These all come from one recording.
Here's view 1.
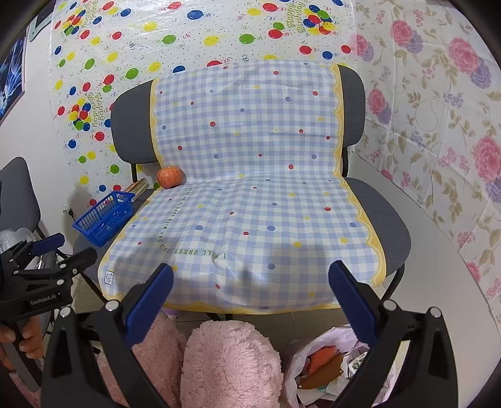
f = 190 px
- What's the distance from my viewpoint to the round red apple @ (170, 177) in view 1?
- Roughly 53.6 centimetres
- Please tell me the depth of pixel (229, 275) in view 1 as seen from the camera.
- Roughly 30.1 centimetres
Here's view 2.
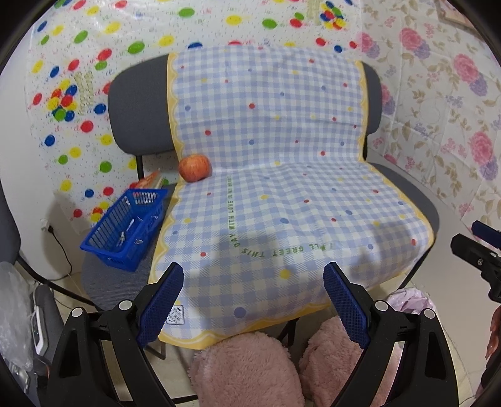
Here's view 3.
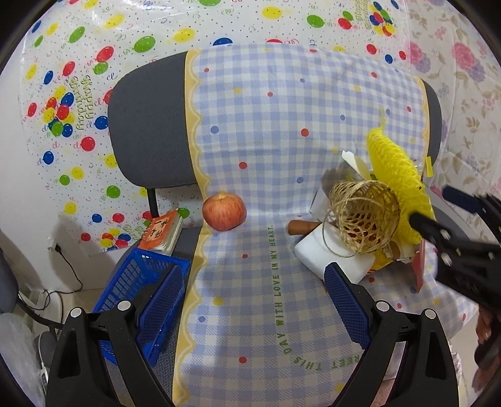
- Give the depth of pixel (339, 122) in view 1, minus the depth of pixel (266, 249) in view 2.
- 18.7 centimetres
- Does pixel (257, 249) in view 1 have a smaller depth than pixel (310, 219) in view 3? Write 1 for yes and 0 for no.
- 1
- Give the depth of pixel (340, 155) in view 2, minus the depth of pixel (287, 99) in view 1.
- 8.8 centimetres
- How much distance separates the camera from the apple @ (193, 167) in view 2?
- Roughly 44.0 centimetres
